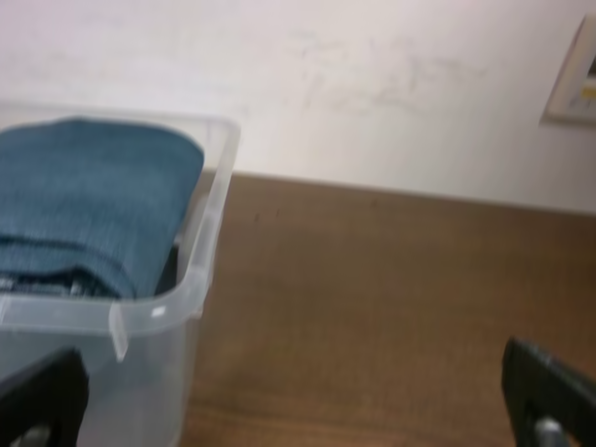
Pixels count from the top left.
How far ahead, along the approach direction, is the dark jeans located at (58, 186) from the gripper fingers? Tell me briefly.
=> Around 16.8 centimetres to go.
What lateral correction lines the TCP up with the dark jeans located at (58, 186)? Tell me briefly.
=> For the dark jeans located at (58, 186): 14.0 centimetres left.
